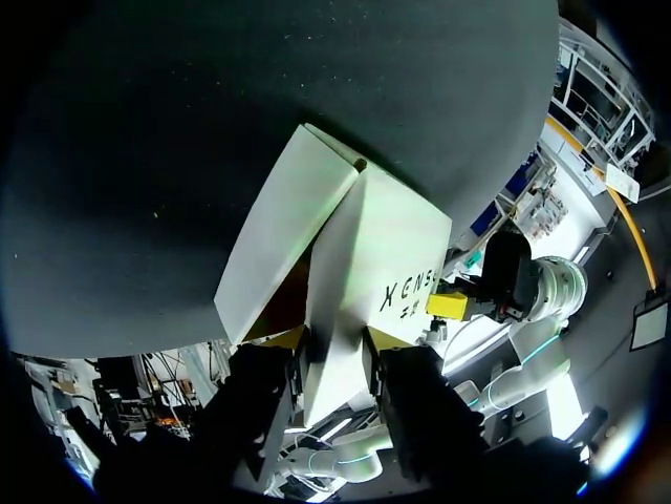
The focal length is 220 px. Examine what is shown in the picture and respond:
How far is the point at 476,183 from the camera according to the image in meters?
0.311

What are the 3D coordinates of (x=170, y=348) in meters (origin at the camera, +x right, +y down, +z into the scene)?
(-0.173, 0.105, 0.163)

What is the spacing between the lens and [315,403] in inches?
4.19

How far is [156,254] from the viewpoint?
0.292ft

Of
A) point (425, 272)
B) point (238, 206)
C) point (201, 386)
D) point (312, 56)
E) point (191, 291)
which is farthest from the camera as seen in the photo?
point (201, 386)

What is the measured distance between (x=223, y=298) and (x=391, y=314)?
0.115m

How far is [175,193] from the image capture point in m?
0.076

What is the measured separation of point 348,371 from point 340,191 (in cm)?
10.5

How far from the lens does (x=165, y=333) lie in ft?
0.462

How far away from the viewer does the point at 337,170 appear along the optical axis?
8.1 centimetres

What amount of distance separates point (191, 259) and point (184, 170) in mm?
58

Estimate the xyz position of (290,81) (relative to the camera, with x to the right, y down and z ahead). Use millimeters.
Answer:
(-18, -65, 69)

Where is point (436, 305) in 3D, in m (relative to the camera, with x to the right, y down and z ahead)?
(0.097, 0.057, 0.196)

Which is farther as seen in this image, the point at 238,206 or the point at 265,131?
the point at 238,206

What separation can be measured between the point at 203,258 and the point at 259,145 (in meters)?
0.075

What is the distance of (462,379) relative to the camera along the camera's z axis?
12.389 feet

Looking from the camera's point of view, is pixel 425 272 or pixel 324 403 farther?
pixel 425 272

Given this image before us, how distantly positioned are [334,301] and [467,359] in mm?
5446

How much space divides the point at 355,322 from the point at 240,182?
0.295 feet

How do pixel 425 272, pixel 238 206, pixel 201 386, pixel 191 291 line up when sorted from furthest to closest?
pixel 201 386 > pixel 425 272 > pixel 191 291 > pixel 238 206

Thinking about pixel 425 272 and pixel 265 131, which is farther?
pixel 425 272

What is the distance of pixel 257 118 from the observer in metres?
0.074

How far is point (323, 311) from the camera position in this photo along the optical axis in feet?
0.332
